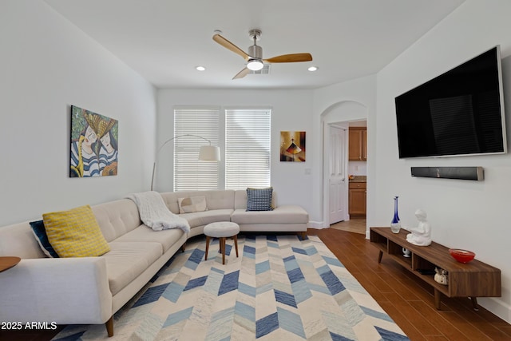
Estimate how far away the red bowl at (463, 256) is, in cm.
213.3
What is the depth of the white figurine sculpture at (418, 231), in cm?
261.9
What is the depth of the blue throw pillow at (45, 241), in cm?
202.0
